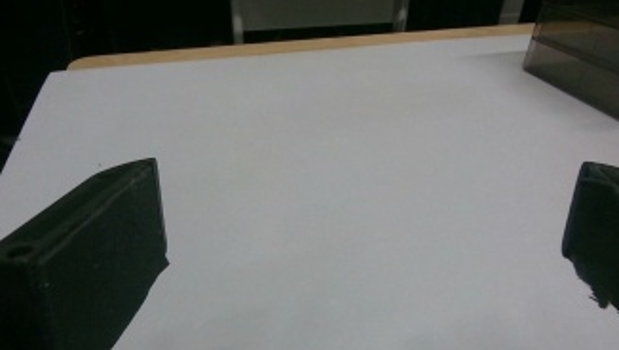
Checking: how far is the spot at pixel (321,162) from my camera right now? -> 28.0 centimetres
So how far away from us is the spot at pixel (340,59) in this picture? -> 44.0 centimetres
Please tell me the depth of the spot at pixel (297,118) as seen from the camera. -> 33.0 centimetres
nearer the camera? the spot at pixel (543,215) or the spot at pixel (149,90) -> The spot at pixel (543,215)
